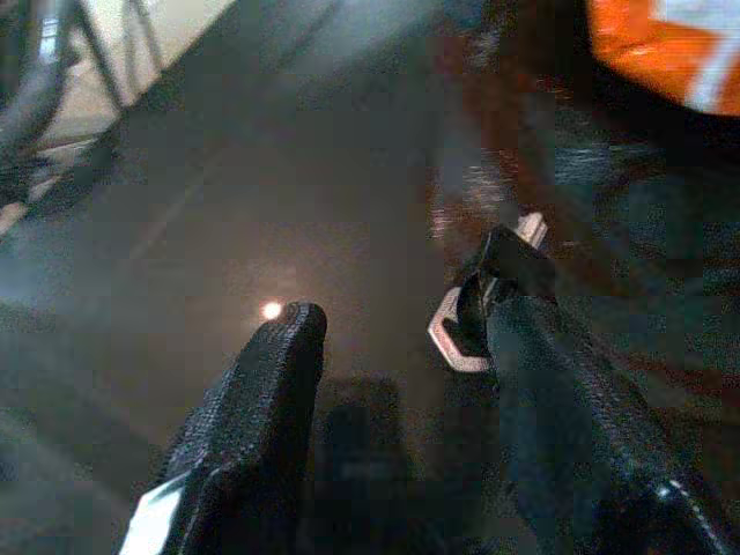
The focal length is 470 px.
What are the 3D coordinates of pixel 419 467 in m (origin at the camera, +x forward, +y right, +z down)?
(0.115, 0.012, 0.048)

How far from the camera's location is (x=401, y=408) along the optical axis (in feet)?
0.394

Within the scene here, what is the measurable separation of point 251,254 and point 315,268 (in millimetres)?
22

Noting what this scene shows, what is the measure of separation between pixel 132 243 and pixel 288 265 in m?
0.053

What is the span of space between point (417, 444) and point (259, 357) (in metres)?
0.057

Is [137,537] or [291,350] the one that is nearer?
[137,537]

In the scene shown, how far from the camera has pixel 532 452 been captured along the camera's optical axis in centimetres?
7.8

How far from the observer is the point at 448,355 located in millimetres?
120

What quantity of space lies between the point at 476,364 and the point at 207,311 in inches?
3.13

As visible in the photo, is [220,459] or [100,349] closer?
[220,459]

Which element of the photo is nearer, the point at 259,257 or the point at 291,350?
the point at 291,350

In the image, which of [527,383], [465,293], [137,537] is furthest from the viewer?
[465,293]

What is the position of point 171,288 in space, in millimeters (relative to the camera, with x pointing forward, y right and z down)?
(144, -61, 5)

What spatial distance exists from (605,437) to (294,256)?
105 millimetres

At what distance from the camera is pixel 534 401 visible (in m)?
0.078

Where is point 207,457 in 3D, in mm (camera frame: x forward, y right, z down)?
(61, -21, 24)

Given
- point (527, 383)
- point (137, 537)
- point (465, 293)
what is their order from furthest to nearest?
point (465, 293), point (527, 383), point (137, 537)

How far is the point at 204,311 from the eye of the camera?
0.460 ft

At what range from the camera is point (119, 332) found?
0.139m

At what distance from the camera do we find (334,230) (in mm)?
150

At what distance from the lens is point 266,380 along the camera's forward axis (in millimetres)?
73

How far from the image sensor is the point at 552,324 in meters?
0.083

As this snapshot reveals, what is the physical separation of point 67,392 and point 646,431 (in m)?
0.142
